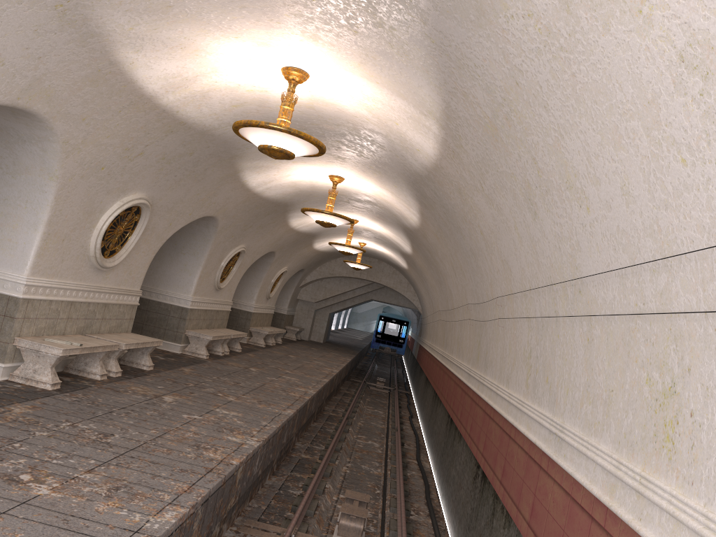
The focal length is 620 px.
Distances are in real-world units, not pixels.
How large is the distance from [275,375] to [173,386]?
13.3 feet

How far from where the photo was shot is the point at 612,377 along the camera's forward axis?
3416mm

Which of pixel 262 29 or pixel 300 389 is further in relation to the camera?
pixel 300 389

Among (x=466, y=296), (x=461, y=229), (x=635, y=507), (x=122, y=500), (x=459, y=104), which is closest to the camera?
(x=635, y=507)

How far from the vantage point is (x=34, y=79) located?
5.56 meters

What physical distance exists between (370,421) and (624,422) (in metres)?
14.1

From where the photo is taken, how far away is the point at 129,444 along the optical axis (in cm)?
579

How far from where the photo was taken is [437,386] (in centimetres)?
1411

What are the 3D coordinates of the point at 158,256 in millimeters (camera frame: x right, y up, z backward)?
(-4278, 247, -13287)

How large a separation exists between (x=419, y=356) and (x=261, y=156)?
630 inches

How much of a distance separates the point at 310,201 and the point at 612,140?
11.2m

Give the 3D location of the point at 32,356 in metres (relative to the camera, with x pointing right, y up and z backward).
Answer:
(-3.83, -1.04, -7.30)

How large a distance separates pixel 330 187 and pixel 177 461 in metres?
7.69

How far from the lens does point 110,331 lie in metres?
9.74

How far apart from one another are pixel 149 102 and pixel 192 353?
24.2 ft

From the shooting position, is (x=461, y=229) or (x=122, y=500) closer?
(x=122, y=500)

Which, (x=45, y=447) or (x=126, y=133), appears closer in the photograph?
(x=45, y=447)

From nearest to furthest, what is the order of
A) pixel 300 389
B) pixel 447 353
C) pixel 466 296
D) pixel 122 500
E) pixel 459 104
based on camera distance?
1. pixel 122 500
2. pixel 459 104
3. pixel 466 296
4. pixel 300 389
5. pixel 447 353

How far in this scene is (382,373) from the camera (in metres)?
32.9

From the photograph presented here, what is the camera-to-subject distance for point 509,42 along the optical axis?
3.51 metres

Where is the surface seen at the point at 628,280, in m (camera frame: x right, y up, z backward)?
(1.38, -0.06, -3.16)

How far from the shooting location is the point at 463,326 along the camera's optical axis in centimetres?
1082

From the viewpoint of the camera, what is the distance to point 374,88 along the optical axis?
20.4ft
